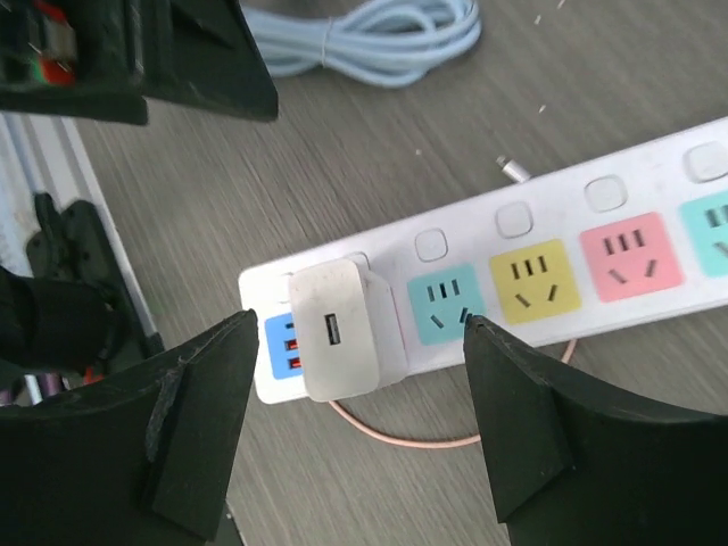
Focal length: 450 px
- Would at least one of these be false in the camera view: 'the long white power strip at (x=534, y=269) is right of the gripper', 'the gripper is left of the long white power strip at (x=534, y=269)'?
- no
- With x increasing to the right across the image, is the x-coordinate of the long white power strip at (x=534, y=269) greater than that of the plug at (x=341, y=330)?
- yes
